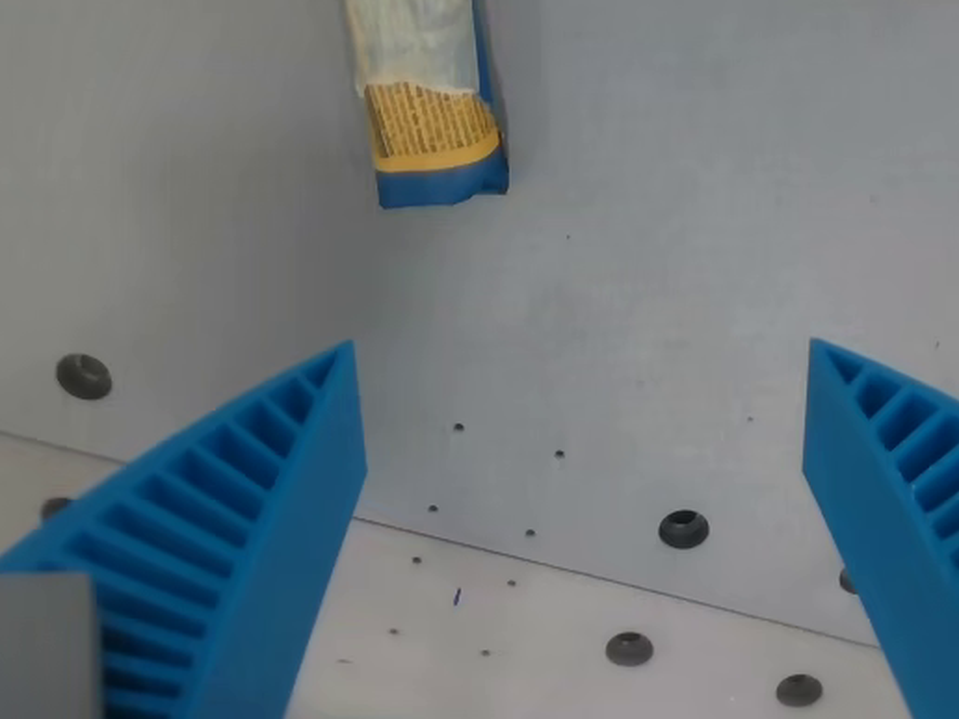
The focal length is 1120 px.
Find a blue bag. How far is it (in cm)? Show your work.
Location: (420, 43)
Endpoints: (353, 61), (487, 38)
Apparent size = √((487 - 353)² + (61 - 38)²) = 136 px
True size ≈ 3.6 cm
Depth = focal length · true size / apparent size = 1120 · 3.6 / 136 = 29.6 cm
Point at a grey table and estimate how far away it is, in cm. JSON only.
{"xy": [723, 240], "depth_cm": 34.7}
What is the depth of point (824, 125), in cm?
32.8
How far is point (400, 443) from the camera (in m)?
0.385
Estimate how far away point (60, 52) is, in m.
0.319
